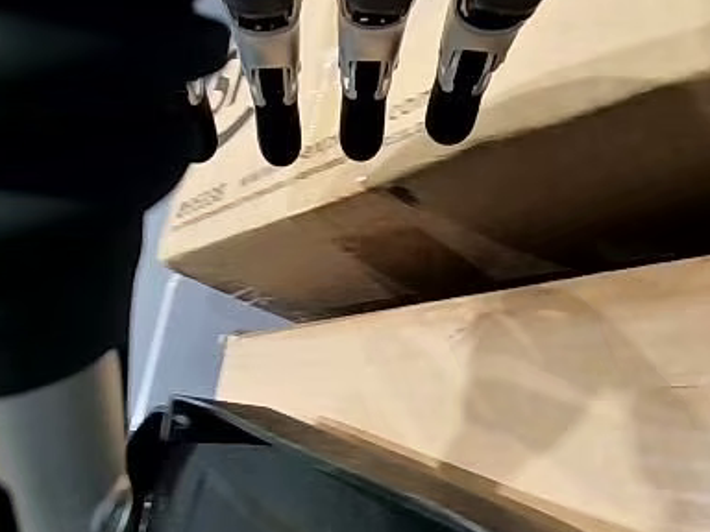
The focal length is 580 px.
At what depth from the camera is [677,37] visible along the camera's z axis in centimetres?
16.7

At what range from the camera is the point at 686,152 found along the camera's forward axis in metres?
0.189

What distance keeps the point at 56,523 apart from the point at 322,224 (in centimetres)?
20.5

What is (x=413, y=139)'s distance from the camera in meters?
0.224

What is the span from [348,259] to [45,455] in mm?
241

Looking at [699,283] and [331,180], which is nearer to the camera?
[699,283]

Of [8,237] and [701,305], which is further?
[701,305]

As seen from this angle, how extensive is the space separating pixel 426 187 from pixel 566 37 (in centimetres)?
7.1

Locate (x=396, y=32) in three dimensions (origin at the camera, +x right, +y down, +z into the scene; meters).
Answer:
(0.010, -0.055, 0.137)

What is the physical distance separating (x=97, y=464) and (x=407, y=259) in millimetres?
229

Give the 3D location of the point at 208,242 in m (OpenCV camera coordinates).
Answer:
(-0.081, -0.013, 0.316)

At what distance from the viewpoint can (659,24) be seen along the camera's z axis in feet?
0.563

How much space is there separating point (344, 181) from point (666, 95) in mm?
122

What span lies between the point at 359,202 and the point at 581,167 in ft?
0.288

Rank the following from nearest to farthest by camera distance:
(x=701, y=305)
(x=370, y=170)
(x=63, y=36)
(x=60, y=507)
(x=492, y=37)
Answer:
(x=63, y=36) → (x=60, y=507) → (x=492, y=37) → (x=701, y=305) → (x=370, y=170)

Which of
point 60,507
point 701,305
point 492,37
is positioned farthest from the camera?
point 701,305

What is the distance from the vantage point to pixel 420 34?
240 millimetres

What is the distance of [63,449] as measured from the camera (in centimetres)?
7.0

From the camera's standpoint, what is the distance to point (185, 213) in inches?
13.29

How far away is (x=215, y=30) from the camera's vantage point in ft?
0.209

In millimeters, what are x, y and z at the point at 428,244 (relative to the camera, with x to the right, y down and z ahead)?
(34, -10, 275)

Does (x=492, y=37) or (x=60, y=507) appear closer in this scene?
(x=60, y=507)

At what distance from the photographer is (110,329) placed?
0.066 metres
